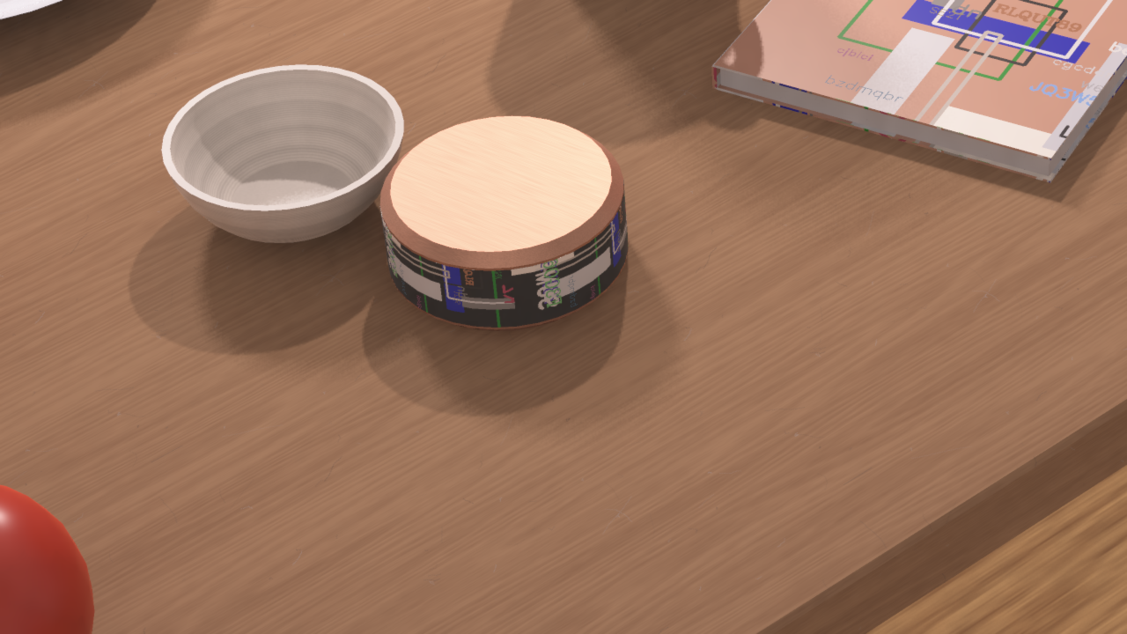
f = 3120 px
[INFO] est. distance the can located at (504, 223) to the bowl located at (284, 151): 12.5 centimeters
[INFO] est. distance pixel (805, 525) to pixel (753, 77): 23.0 centimeters
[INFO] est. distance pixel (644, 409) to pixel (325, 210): 13.9 centimeters
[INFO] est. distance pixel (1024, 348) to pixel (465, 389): 18.9 centimeters
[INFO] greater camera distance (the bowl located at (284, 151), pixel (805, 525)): The bowl located at (284, 151)
